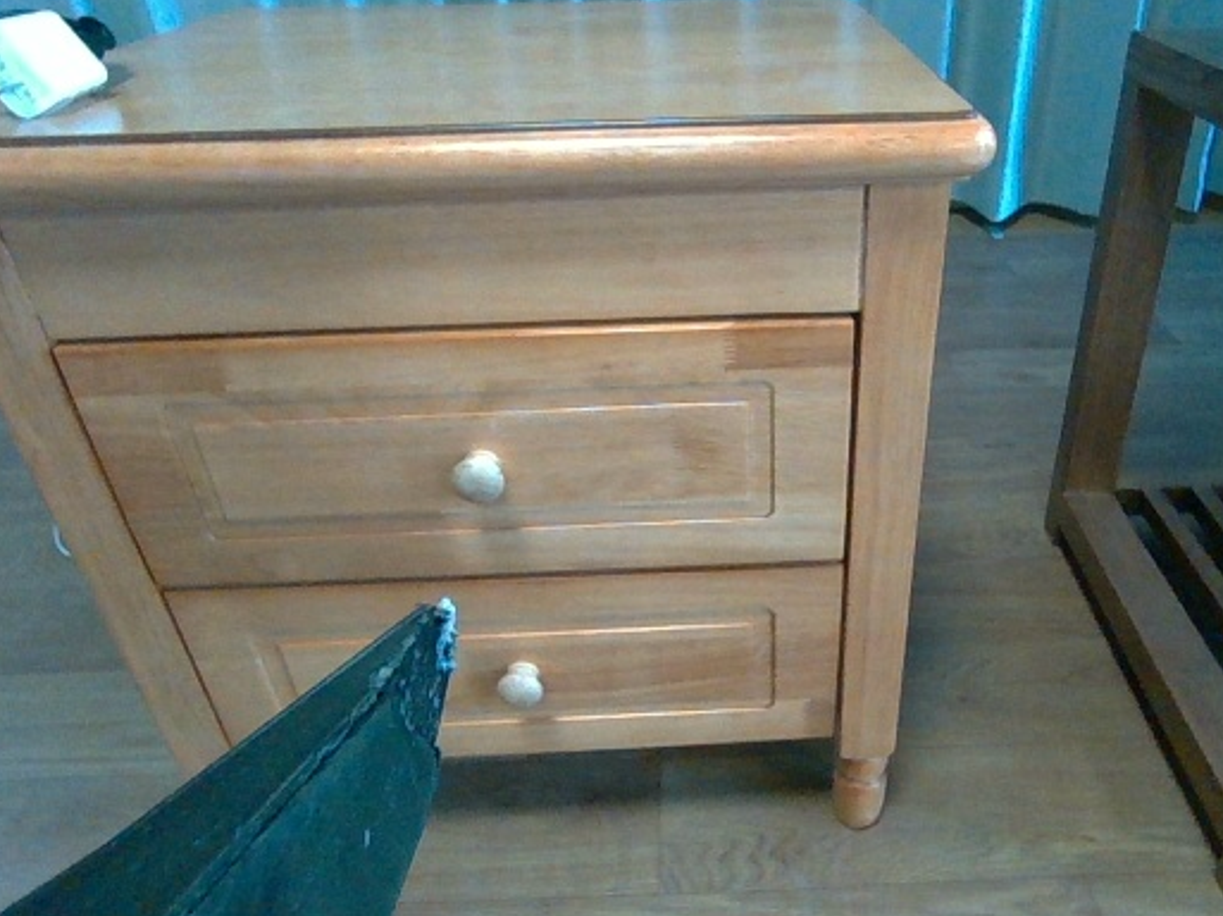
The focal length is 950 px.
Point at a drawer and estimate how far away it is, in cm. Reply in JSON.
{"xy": [647, 447], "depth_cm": 47.3}
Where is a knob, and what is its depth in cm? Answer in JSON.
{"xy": [520, 690], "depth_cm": 53.8}
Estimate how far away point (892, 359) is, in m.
0.457
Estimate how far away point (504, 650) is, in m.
0.545
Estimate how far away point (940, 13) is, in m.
1.426
